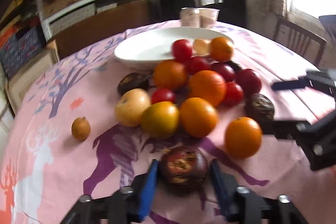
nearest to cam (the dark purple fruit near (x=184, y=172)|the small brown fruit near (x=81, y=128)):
the dark purple fruit
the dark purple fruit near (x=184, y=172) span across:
0.038 m
